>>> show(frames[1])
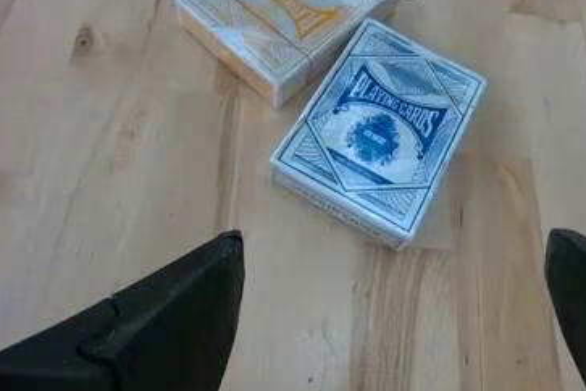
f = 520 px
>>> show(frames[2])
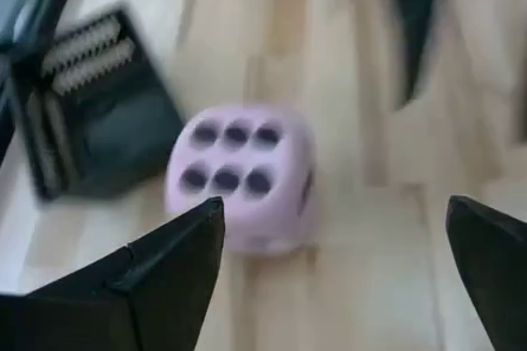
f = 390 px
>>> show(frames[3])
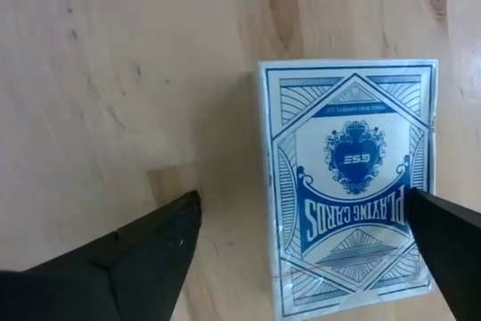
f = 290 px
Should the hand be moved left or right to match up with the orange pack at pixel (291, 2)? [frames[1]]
Left.
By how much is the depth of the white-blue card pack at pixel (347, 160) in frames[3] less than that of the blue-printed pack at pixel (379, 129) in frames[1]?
5.4 inches.
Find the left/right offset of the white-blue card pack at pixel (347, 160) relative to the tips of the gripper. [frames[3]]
Right: 0.3 inches.
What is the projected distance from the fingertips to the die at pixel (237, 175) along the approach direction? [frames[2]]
4.1 inches.
